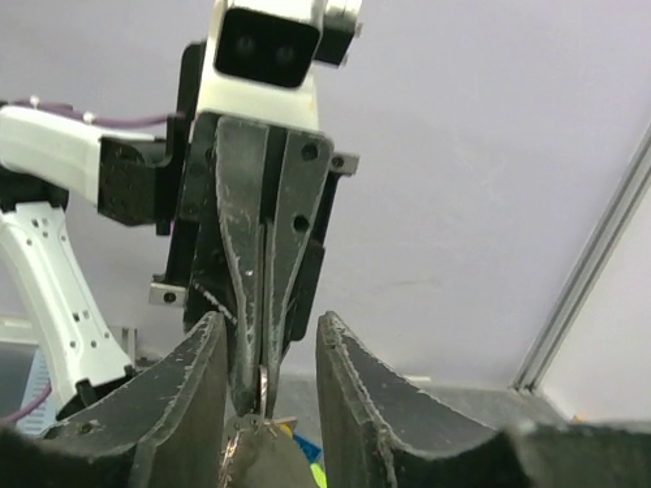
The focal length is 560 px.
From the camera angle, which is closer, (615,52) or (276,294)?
(276,294)

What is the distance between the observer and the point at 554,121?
854 mm

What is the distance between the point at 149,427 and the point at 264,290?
146 mm

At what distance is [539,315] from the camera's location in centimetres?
101.6

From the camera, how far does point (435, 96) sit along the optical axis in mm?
785

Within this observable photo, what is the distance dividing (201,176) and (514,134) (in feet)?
2.281

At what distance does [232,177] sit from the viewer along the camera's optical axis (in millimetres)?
232

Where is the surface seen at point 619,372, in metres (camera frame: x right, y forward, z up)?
(0.460, 0.920, -0.204)

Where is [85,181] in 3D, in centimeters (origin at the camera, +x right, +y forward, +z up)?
(-17.8, 40.3, 4.6)

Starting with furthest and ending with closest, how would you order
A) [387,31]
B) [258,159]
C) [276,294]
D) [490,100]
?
[490,100]
[387,31]
[258,159]
[276,294]

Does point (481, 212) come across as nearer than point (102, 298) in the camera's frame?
No

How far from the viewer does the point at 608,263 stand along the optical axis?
96.6cm

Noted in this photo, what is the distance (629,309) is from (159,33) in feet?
2.625

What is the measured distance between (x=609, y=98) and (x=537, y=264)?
276 millimetres

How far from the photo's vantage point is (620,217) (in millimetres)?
939

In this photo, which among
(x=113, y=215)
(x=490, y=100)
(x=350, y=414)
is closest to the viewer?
(x=350, y=414)

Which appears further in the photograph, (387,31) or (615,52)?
(615,52)

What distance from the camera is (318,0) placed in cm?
23.8

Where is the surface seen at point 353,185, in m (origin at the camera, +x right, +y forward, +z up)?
(0.038, 0.809, 0.083)

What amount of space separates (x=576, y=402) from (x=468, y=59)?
60.6 cm

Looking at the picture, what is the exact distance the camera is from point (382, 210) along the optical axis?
0.839 metres

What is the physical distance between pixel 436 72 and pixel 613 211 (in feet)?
1.302

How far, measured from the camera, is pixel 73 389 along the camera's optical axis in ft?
1.489
